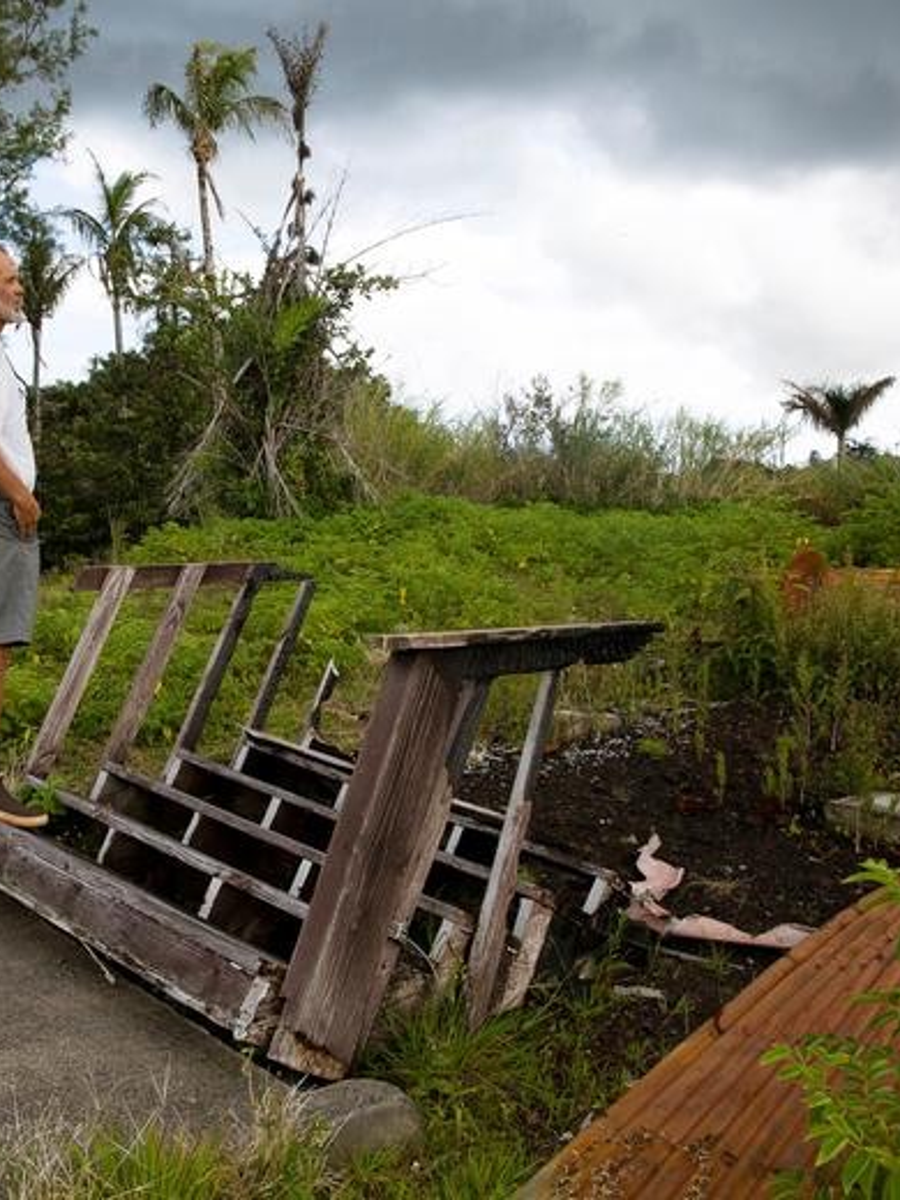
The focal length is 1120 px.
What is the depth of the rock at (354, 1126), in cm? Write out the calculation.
Edge pixels: (304, 1118), (422, 1118)
Real size ≈ 27.1 cm
Apparent size = 422 − 304 = 118 px
Depth = focal length × real size / apparent size = 1120 × 27.1 / 118 = 257.2 cm
